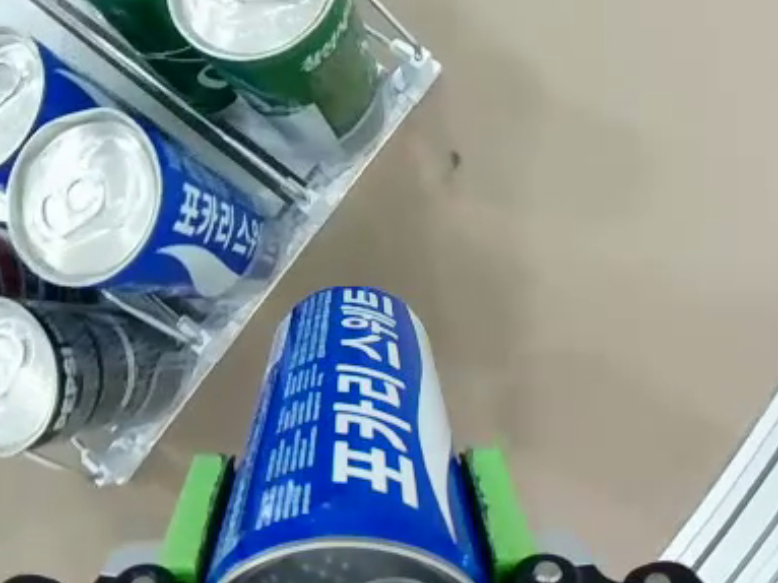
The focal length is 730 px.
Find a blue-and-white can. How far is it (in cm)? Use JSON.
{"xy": [350, 573], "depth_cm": 10.3}
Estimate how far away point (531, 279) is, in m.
0.32
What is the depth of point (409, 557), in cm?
10.2
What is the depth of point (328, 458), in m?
0.12
